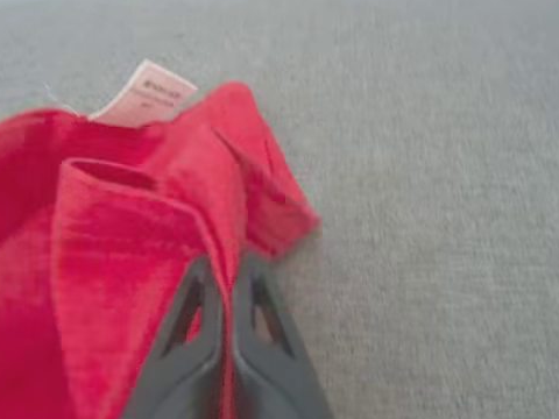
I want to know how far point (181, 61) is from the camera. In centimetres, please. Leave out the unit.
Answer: 23.7
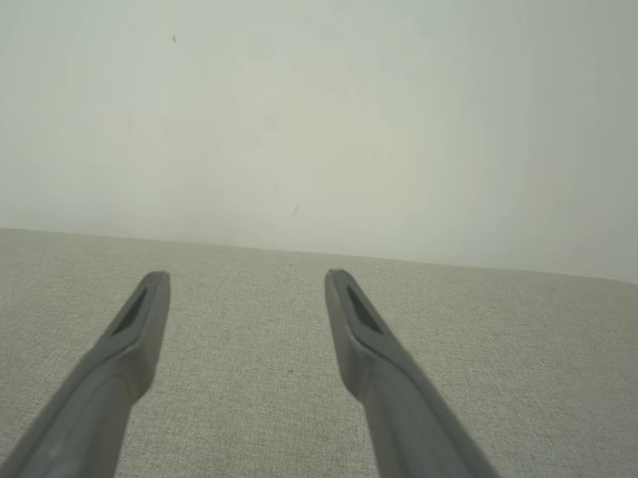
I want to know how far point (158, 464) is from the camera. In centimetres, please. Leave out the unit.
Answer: 19.7
